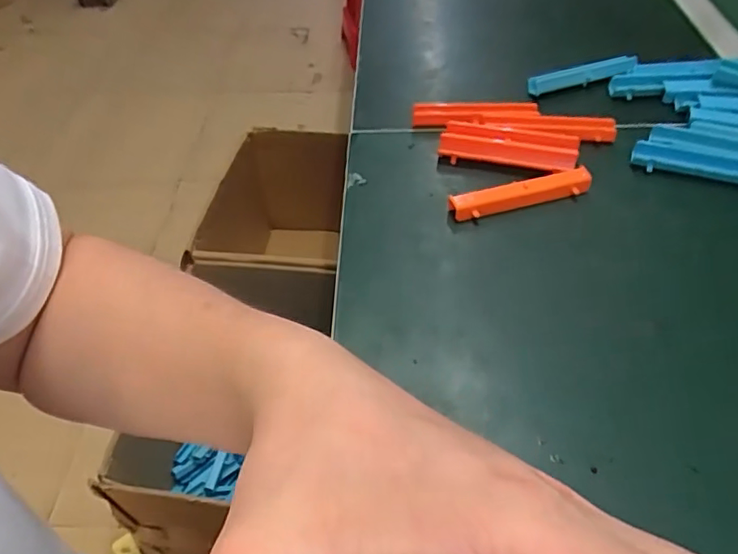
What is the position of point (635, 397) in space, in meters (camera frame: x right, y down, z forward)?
(0.167, 0.075, 0.350)

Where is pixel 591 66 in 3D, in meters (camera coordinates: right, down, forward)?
(0.226, -0.214, 0.566)

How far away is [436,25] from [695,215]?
15.07 inches

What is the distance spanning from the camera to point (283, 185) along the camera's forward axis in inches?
47.88

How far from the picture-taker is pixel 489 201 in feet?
1.47

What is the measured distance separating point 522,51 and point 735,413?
18.03 inches

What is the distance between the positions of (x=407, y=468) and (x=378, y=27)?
2.195 feet

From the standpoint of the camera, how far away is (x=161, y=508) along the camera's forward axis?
0.78 m

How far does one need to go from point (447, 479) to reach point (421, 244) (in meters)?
0.30

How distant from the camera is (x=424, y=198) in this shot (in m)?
0.47

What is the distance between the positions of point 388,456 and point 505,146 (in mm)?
398

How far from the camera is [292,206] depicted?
1.20 meters

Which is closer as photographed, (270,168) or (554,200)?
(554,200)

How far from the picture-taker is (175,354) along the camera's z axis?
23.3 centimetres

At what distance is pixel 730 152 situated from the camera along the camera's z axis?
473mm

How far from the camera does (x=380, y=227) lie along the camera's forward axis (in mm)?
450

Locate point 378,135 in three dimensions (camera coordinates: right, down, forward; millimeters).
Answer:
(9, -134, 531)

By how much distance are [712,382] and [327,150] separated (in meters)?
0.97

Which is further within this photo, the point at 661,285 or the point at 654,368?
the point at 661,285

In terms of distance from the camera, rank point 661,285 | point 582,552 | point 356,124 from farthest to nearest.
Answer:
point 356,124, point 661,285, point 582,552

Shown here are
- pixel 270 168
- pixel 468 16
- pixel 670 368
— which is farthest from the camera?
pixel 270 168

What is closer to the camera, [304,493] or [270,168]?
[304,493]

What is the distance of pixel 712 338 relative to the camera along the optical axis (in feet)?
1.22
